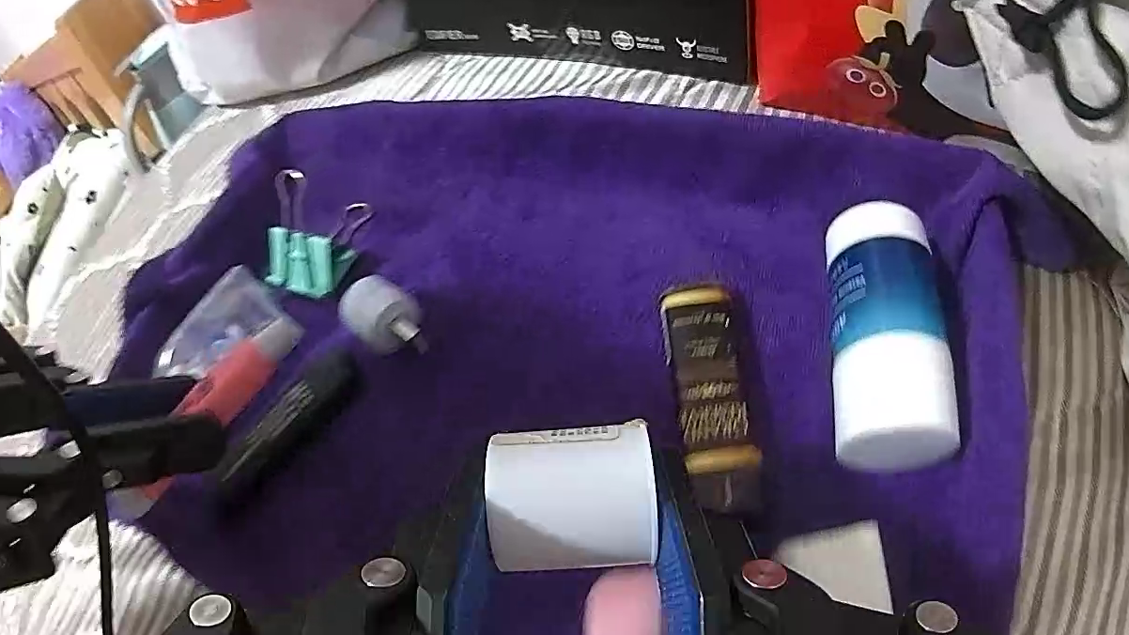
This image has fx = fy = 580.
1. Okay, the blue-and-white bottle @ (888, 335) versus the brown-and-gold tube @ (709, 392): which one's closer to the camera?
blue-and-white bottle
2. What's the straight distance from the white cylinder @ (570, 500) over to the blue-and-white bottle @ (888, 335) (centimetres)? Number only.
9.4
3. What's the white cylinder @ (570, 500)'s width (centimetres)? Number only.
3.1
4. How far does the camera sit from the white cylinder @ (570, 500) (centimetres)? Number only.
9.9
